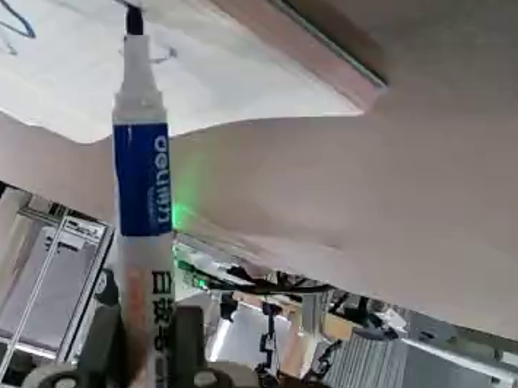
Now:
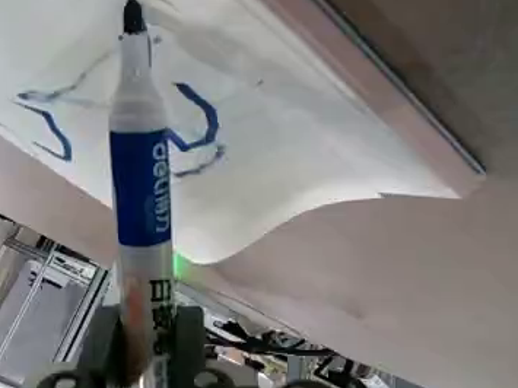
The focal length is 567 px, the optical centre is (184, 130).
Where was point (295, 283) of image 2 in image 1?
[275, 221]
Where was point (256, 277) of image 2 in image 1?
[241, 219]
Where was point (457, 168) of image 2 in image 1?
[354, 81]
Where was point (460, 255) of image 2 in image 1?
[400, 173]
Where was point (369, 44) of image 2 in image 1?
out of view
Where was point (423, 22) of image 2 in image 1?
out of view
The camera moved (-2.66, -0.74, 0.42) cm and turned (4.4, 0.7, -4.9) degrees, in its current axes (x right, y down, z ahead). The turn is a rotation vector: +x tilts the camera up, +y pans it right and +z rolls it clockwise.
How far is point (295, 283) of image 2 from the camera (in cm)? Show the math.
Match in image 1: (275, 221)
Lens distortion: small
Without the rotation = (275, 221) rotated by (-4.4, -0.7, 4.9) degrees = (259, 273)
Shift in x = 259 - 295 = -36 px
Pixels from centre = 259 - 184 = 75 px
Depth = (focal length * move right - pixels from centre * move ahead) / shift = (567 * (-2.66) - 75 * 0.42) / (-36) = (-1508.22 - 31.5) / (-36) = -1539.72 / (-36) = 42.8 cm
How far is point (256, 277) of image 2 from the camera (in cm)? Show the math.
Match in image 1: (241, 219)
Lens distortion: small
Without the rotation = (241, 219) rotated by (-4.4, -0.7, 4.9) degrees = (225, 268)
Shift in x = 225 - 256 = -31 px
Pixels from centre = 225 - 184 = 41 px
Depth = (focal length * move right - pixels from centre * move ahead) / shift = (567 * (-2.66) - 41 * 0.42) / (-31) = (-1508.22 - 17.22) / (-31) = -1525.44 / (-31) = 49.2 cm
